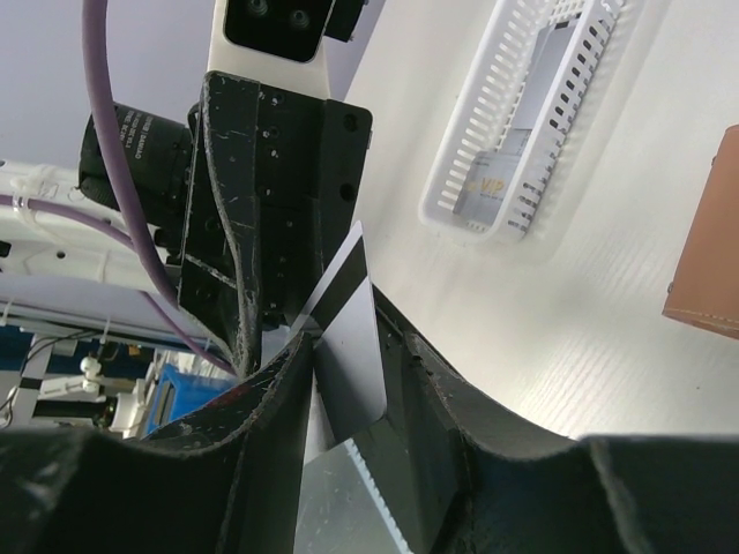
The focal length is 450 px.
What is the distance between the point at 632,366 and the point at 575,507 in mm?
267

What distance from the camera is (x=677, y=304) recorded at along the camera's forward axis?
0.772ft

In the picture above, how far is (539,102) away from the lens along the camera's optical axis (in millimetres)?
363

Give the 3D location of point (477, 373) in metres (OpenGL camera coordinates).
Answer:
(0.086, -0.074, -0.361)

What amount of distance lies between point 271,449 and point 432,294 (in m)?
0.358

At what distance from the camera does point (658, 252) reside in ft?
0.873

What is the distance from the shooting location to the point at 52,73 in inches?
23.93

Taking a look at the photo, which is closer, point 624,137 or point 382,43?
point 624,137

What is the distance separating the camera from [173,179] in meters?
0.251

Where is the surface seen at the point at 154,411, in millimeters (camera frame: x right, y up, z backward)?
(-375, -228, -783)

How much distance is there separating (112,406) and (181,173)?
4.359 feet

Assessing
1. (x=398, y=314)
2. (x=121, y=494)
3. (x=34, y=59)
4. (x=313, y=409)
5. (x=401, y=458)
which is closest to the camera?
(x=121, y=494)

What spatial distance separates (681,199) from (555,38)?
0.601 ft

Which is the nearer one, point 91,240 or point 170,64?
point 91,240

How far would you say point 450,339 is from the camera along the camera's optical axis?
395mm

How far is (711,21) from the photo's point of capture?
27.2 cm

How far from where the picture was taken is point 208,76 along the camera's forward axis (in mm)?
178
